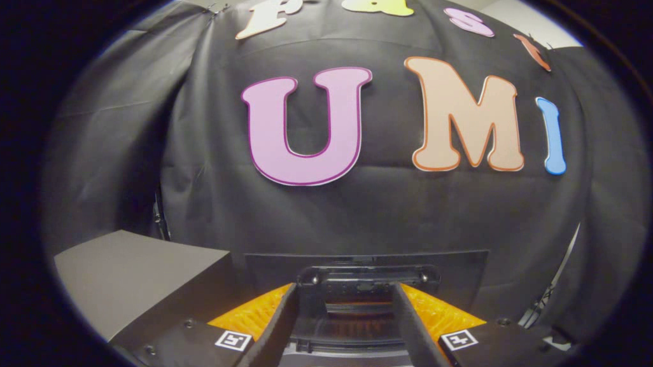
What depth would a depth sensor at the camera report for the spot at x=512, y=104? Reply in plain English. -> Looking through the camera, the spot at x=512, y=104 is about 32.0 centimeters away.
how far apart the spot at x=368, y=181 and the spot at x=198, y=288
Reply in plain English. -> The direct distance between the spot at x=368, y=181 and the spot at x=198, y=288 works out to 37.5 centimeters.
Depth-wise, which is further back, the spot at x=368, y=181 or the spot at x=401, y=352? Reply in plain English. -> For the spot at x=368, y=181 versus the spot at x=401, y=352, the deeper object is the spot at x=368, y=181.
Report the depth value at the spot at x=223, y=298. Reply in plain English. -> Measured from the camera, the spot at x=223, y=298 is 22.3 centimeters away.
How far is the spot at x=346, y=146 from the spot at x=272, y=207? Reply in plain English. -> Between the spot at x=346, y=146 and the spot at x=272, y=207, the distance is 24.2 centimeters.
